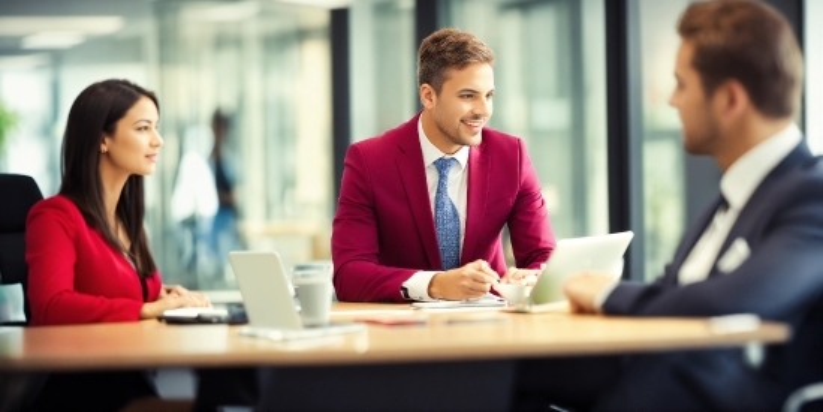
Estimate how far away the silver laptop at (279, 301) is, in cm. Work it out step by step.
Edge pixels: (240, 328), (363, 328)
Physical size across the line of sight ≈ 23.8 cm
Apparent size = 363 - 240 = 123 px
Focal length ≈ 1120 px
Distance from the camera = focal length · physical size / apparent size = 1120 · 23.8 / 123 = 216.7 cm
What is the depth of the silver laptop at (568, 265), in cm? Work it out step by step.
Edge pixels: (515, 306), (633, 233)
Physical size across the line of sight ≈ 32.4 cm
Apparent size = √((633 - 515)² + (306 - 233)²) = 139 px
Distance from the camera = focal length · physical size / apparent size = 1120 · 32.4 / 139 = 261.1 cm
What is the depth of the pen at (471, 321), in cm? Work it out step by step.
Edge pixels: (444, 321), (505, 319)
Physical size across the line of sight ≈ 12.8 cm
Apparent size = √((505 - 444)² + (321 - 319)²) = 61 px
Distance from the camera = focal length · physical size / apparent size = 1120 · 12.8 / 61 = 235.0 cm
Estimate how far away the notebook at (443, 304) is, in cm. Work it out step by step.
Edge pixels: (411, 303), (505, 301)
Physical size across the line of sight ≈ 24.3 cm
Apparent size = √((505 - 411)² + (303 - 301)²) = 94 px
Distance from the camera = focal length · physical size / apparent size = 1120 · 24.3 / 94 = 289.5 cm
